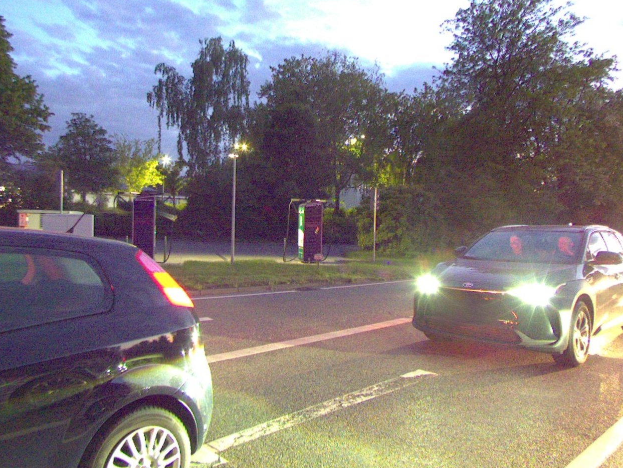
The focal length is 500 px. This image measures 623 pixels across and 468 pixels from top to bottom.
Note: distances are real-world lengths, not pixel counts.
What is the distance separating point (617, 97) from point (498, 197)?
1604 cm

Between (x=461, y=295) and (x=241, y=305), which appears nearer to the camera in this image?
(x=461, y=295)

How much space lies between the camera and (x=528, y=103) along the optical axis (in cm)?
3478

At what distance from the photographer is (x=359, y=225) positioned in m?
24.1

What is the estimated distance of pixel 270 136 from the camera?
37076mm

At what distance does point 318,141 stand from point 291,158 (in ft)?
8.46

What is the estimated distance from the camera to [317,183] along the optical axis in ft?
133

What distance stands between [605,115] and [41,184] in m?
41.7

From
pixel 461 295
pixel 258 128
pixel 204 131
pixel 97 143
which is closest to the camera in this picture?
pixel 461 295

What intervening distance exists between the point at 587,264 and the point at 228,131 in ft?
105

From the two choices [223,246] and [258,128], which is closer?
[223,246]

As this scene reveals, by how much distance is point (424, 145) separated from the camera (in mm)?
56669

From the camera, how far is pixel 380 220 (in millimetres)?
25367

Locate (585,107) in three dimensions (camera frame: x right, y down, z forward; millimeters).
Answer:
(19316, -8724, 38250)

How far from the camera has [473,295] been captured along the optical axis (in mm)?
6055

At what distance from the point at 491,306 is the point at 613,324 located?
2.05 m

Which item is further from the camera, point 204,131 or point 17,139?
point 204,131

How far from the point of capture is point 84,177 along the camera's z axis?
44.1 m

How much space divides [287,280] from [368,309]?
3624 mm

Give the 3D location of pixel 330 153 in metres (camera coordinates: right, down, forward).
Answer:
(1.33, -5.70, 36.87)

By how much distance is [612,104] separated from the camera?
38778 millimetres

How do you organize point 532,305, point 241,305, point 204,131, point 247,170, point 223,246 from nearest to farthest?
point 532,305
point 241,305
point 223,246
point 204,131
point 247,170

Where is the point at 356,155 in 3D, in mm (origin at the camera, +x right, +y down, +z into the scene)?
(4083, -7021, 46879)
